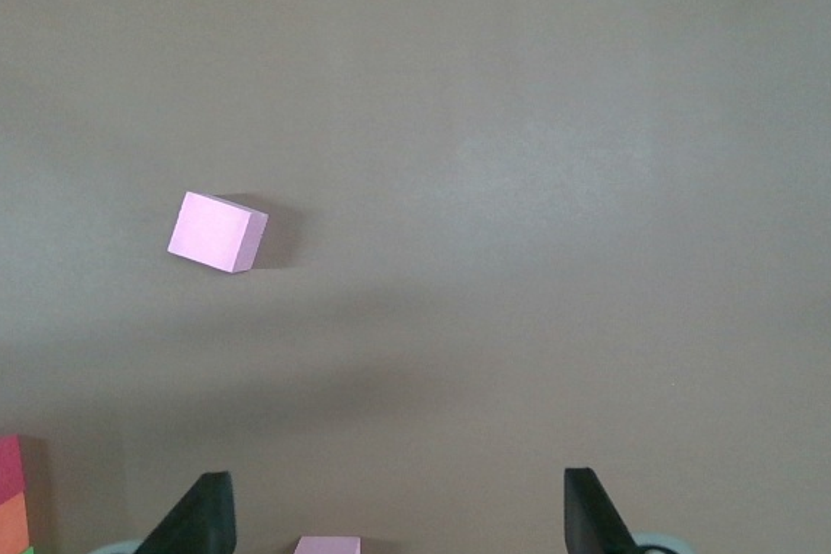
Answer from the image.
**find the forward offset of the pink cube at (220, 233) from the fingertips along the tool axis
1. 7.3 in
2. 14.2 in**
2

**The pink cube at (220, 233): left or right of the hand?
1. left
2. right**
1

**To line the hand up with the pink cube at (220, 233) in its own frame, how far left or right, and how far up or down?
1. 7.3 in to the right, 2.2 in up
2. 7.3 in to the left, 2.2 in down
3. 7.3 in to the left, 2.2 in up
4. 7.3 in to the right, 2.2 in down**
3

